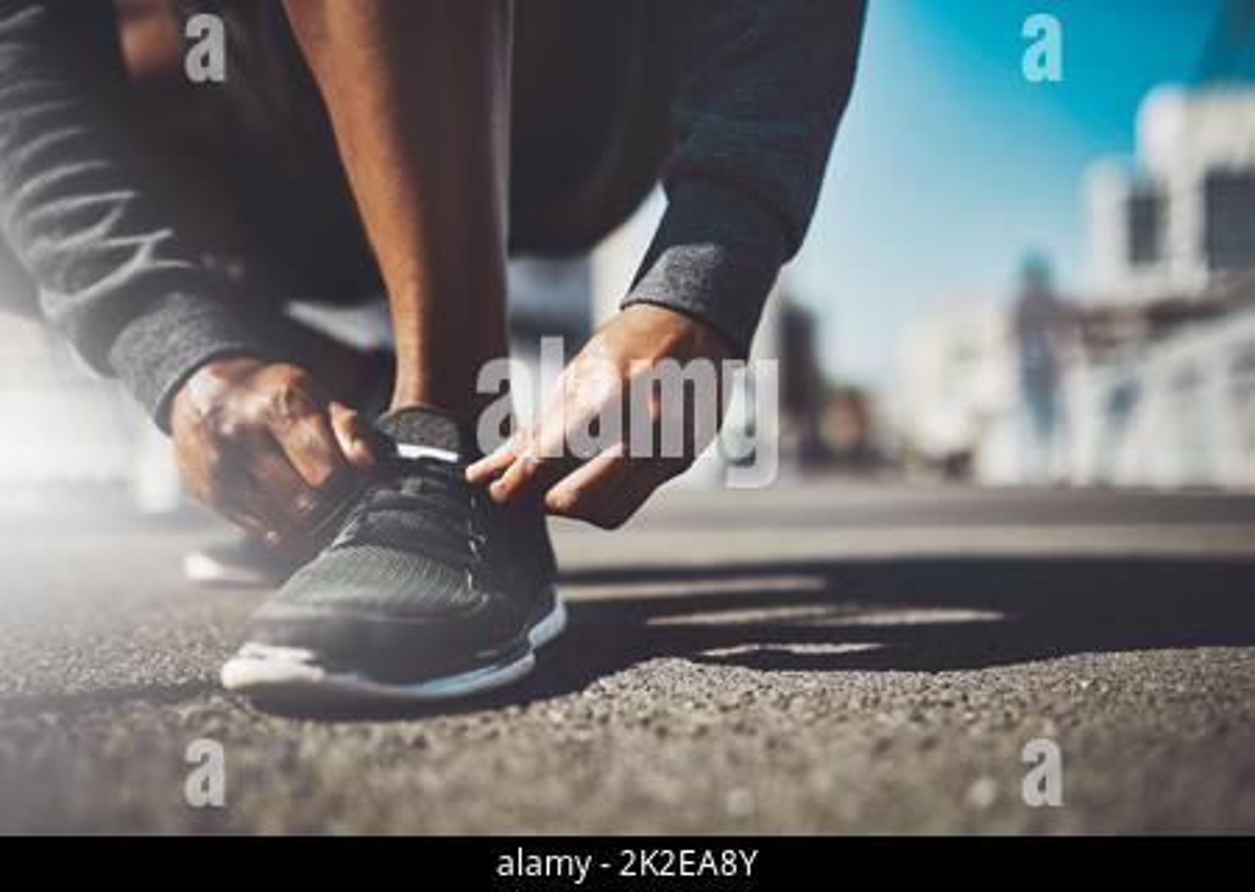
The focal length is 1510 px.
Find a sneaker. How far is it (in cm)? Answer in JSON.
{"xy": [408, 586], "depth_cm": 67.2}
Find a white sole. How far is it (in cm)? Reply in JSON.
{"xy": [363, 689], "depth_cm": 64.1}
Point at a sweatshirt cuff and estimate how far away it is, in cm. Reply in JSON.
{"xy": [715, 260], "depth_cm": 74.9}
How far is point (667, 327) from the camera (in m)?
0.722
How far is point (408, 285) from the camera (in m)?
0.774
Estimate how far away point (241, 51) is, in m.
0.918
